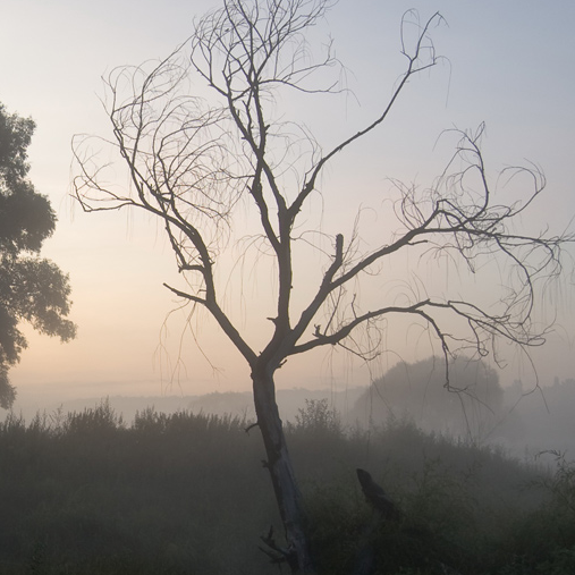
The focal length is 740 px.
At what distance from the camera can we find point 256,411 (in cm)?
1249

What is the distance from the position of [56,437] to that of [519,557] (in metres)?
12.0

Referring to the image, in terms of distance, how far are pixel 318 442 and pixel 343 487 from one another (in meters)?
7.38

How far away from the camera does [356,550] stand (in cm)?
1145

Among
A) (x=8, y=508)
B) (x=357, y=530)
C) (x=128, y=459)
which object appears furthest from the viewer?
(x=128, y=459)

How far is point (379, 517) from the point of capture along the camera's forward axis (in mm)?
11905

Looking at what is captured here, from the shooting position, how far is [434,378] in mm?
52706

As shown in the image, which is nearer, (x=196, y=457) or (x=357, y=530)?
(x=357, y=530)

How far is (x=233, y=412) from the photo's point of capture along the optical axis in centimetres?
2224

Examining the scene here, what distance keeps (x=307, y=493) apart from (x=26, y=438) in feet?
25.2

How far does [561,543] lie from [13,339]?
73.3 ft

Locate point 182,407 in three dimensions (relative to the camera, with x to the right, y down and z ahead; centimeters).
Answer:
(-308, 351, 2127)

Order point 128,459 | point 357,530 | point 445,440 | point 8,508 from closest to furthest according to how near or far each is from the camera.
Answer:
point 357,530
point 8,508
point 128,459
point 445,440

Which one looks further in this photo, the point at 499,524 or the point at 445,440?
the point at 445,440

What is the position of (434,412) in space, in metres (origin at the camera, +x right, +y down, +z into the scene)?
(13.80, 11.82, 70.82)

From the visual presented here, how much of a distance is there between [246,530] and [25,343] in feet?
55.2

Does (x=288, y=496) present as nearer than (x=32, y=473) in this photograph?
Yes

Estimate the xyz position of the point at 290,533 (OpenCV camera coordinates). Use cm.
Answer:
(5, 393, 1170)

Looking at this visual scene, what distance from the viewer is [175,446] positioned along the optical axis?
18.9m

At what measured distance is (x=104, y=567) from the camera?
10.1m

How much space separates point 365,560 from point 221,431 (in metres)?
9.55

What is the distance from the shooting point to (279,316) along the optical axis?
12.6 metres

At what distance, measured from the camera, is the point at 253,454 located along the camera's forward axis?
1934 centimetres
